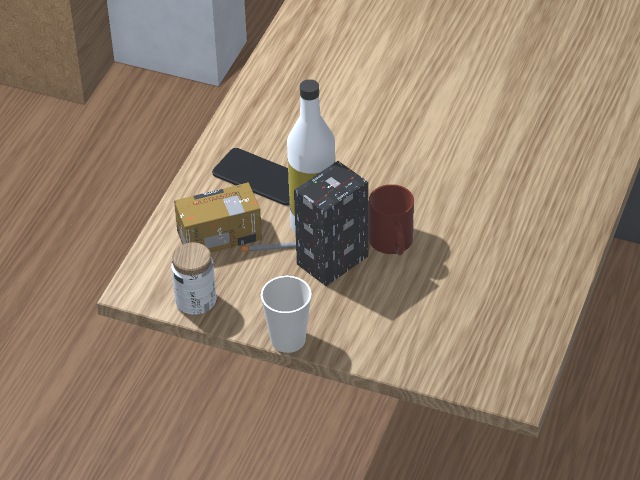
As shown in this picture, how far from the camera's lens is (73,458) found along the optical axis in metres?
3.734

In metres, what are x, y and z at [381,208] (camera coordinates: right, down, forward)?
(0.101, -0.052, 3.062)

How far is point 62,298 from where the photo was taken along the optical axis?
13.244ft

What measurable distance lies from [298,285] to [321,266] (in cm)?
10.9

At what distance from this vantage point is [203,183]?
316.7cm

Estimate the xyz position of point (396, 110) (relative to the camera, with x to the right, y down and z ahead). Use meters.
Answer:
(0.134, -0.227, 3.286)

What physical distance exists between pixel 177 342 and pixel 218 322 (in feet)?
3.313

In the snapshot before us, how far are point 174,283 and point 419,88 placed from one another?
0.661 metres

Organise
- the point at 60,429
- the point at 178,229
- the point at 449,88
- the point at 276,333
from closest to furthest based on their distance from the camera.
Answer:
1. the point at 276,333
2. the point at 178,229
3. the point at 449,88
4. the point at 60,429

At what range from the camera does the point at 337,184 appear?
114.78 inches

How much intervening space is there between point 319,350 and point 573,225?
49.5 centimetres

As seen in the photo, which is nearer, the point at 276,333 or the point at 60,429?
the point at 276,333

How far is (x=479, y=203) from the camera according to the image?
312.1 centimetres

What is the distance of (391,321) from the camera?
294.2cm

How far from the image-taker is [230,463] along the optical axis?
146.40 inches

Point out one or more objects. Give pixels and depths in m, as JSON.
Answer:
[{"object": "jar", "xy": [193, 278], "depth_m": 2.894}, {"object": "box", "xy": [219, 218], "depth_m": 3.004}]

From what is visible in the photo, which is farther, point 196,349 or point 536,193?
point 196,349

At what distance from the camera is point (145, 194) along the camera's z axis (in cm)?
425.6
